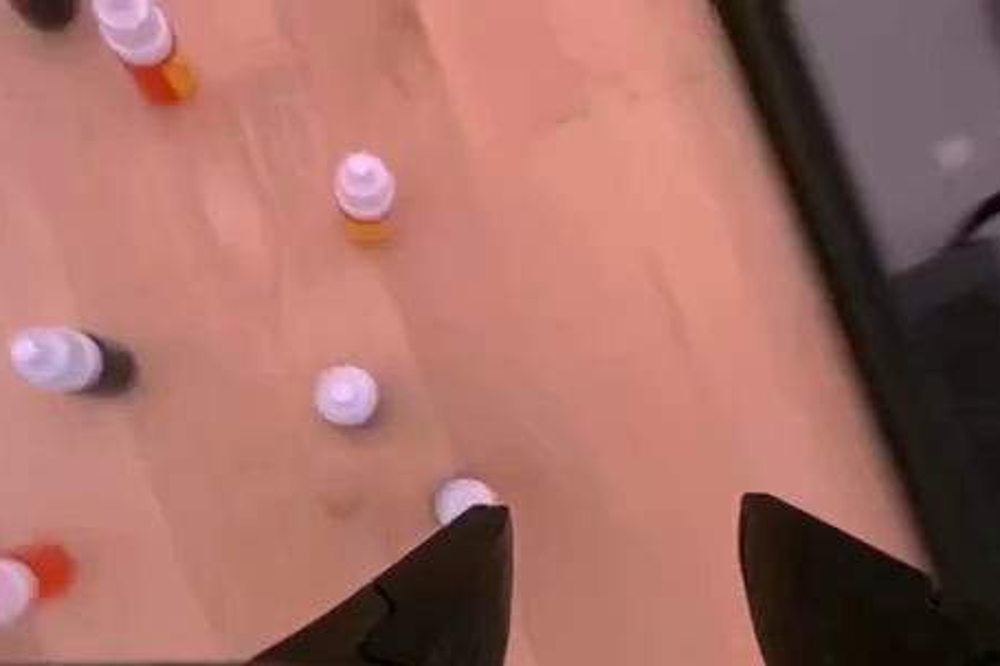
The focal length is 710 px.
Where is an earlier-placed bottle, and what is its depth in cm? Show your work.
Pixel: (64, 359)
Endpoints: (69, 392), (75, 331)
Size in the image = √((75 - 69)² + (392 - 331)²) = 61 px
Physical size ≈ 1.7 cm
Distance = focal length × physical size / size in the image = 710 × 1.7 / 61 = 19.8 cm
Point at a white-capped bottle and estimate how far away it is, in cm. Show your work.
Pixel: (363, 174)
Endpoints: (337, 196), (394, 196)
Size in the image = 394 - 337 = 57 px
Physical size ≈ 1.8 cm
Distance = focal length × physical size / size in the image = 710 × 1.8 / 57 = 22.4 cm
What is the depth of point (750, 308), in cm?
27.0
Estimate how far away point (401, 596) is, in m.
0.070
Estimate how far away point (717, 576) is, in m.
0.261
